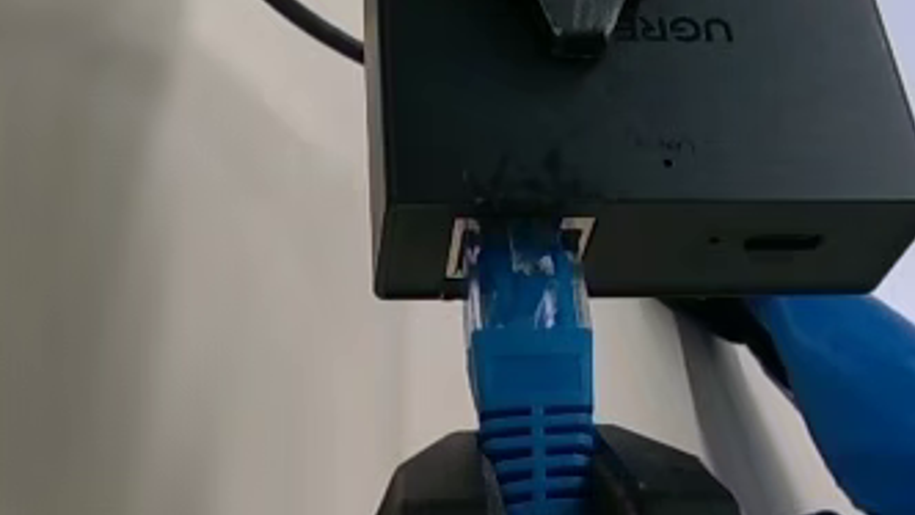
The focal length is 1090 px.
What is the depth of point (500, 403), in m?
0.097
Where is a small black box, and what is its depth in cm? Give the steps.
Location: (737, 152)
Edge pixels: (370, 90), (902, 90)
Span in pixels = 902 - 370 = 532 px
Actual span ≈ 5.7 cm
Distance = focal length · actual span / span in pixels = 1090 · 5.7 / 532 = 11.7 cm
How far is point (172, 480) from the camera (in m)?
0.204
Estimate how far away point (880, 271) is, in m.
0.122
